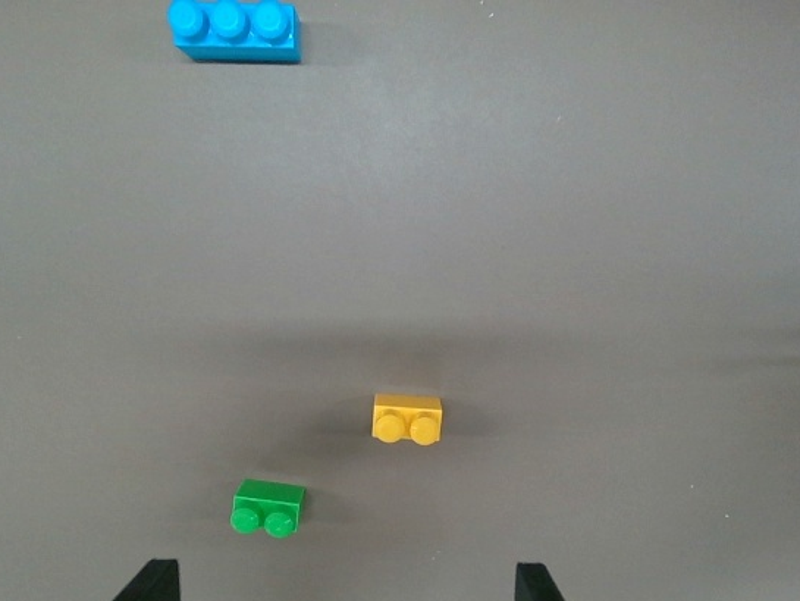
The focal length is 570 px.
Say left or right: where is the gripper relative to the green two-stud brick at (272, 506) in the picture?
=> right
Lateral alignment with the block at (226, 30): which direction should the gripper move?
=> left
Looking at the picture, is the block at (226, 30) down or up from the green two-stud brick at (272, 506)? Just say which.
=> up
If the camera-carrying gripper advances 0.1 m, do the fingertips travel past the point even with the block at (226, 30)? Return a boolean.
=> false
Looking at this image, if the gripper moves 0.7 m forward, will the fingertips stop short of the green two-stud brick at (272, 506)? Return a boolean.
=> false
